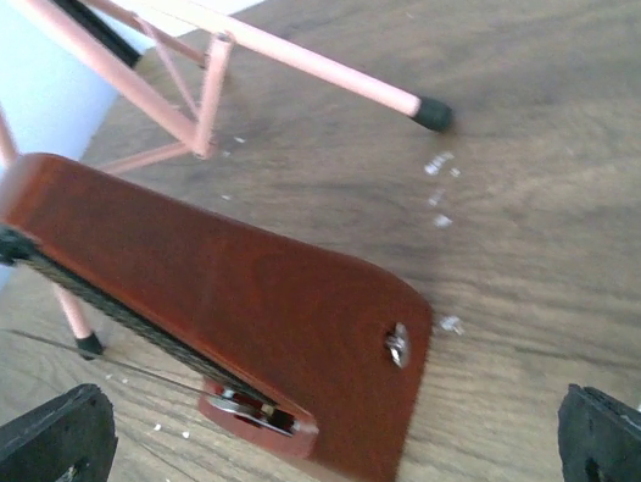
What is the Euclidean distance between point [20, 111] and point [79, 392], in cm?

79.7 cm.

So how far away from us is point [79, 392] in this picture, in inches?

3.4 in.

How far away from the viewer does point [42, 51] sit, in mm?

748 mm.

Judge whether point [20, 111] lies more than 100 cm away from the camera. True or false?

False.

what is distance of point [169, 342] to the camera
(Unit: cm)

16.7 cm.

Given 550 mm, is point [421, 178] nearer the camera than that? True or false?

True.

